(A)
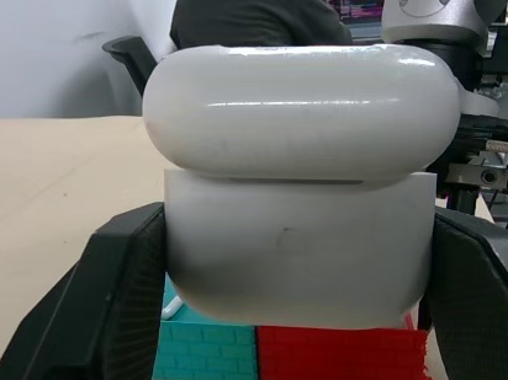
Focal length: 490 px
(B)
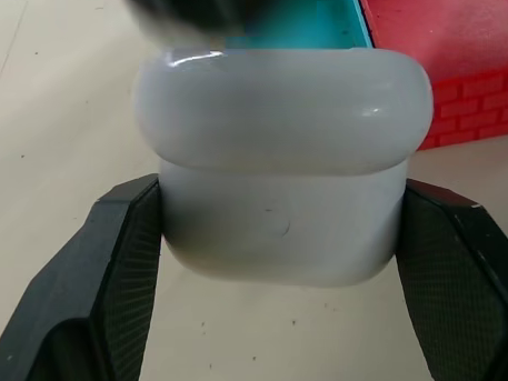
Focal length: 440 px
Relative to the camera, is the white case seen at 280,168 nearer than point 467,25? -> yes
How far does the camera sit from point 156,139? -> 0.081m
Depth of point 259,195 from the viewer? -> 0.085m
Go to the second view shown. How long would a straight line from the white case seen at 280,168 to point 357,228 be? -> 0.020m
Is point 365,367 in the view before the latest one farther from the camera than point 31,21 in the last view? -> no
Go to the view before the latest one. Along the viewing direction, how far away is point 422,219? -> 0.087m
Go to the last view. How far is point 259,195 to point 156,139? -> 0.023m
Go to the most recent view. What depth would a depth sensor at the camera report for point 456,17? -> 0.250m
